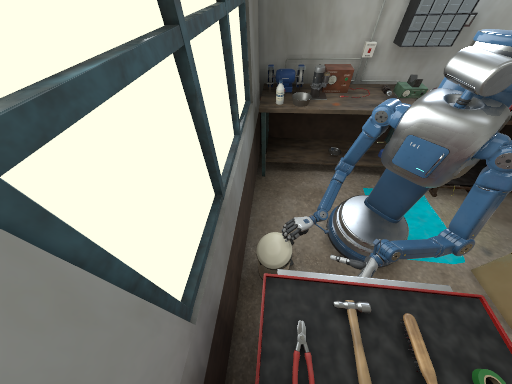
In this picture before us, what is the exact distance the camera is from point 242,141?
4.238ft

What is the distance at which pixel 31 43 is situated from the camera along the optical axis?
0.223m

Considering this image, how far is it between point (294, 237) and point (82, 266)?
1.190 m

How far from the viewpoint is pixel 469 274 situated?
1.537 metres

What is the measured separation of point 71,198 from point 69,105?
13.1cm

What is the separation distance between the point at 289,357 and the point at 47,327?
0.537 metres

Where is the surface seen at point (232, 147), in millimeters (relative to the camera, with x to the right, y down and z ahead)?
(-145, -275, 1184)

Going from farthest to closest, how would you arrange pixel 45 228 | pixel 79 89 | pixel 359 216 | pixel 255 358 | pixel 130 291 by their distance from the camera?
pixel 359 216 → pixel 255 358 → pixel 130 291 → pixel 79 89 → pixel 45 228

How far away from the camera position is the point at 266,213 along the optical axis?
1986mm

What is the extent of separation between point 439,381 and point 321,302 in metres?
0.309

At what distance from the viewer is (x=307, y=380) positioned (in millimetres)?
487

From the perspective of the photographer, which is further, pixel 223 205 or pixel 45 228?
pixel 223 205

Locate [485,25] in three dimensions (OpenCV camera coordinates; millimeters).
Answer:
(1874, -1360, 1562)

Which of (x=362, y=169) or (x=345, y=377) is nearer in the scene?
(x=345, y=377)

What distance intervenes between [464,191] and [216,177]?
2761 millimetres

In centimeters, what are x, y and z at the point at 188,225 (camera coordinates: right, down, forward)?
(-23.7, 11.8, 67.3)

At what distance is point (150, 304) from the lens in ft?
1.233

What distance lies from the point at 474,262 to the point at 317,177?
150.3 cm

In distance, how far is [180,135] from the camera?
58.0 cm

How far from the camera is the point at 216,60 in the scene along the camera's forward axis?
858 millimetres

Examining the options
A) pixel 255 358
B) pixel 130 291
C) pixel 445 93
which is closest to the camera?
pixel 130 291

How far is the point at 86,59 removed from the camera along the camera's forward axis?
0.942 feet

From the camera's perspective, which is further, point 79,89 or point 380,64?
point 380,64
